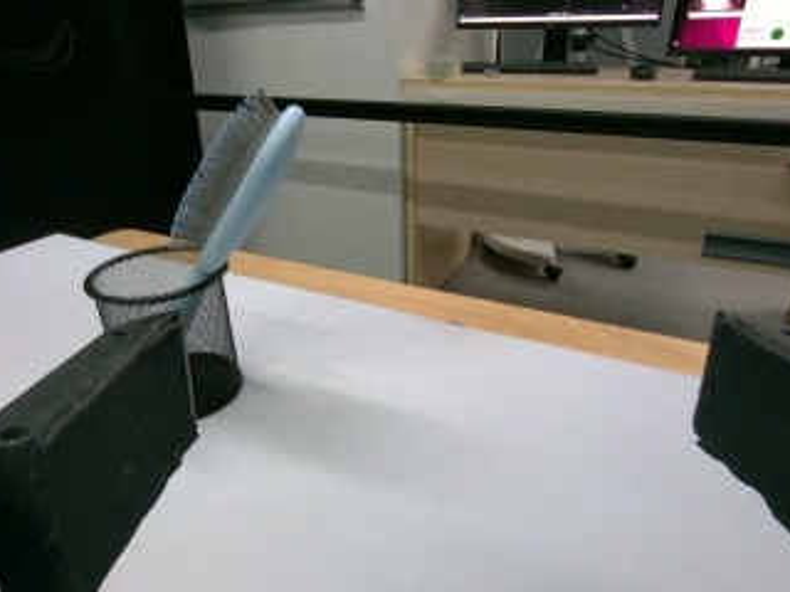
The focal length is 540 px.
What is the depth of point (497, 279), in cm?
200.7
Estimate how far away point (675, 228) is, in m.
1.327
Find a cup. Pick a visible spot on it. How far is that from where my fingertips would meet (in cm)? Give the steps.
Where the fingertips would meet: pixel (436, 326), depth ≈ 11.2 cm
Cup: pixel (146, 267), depth ≈ 38.2 cm
Forward = object depth - fingertip depth = 38.2 - 11.2 = 27.0 cm
Right of the fingertips ≈ -18.5 cm
Down from the fingertips ≈ -2.6 cm
Straight-line distance = √(forward² + right² + down²) = √(27.0² + (-18.5)² + (-2.6)²) = 32.8 cm
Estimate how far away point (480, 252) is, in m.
2.237
